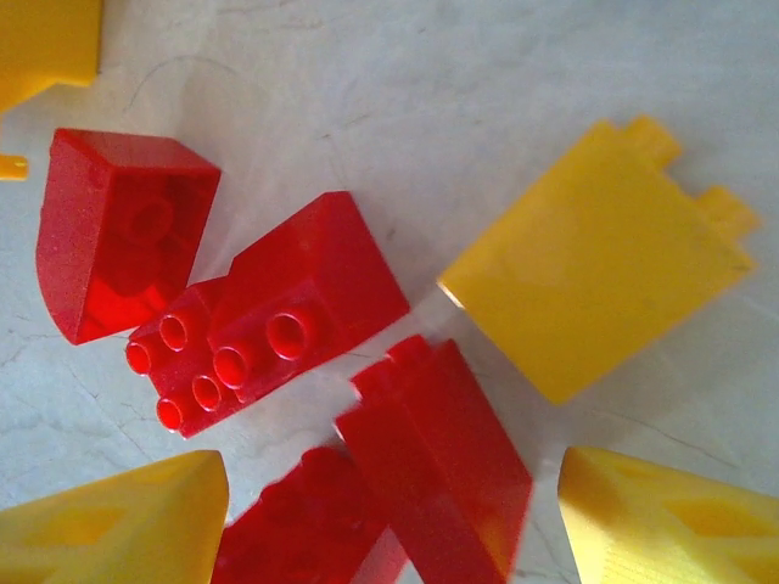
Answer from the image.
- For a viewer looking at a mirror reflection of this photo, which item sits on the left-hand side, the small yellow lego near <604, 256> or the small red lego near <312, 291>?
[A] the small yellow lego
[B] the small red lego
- [A] the small yellow lego
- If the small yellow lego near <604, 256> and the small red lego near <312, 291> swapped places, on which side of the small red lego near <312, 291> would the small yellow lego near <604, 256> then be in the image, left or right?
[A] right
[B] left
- [B] left
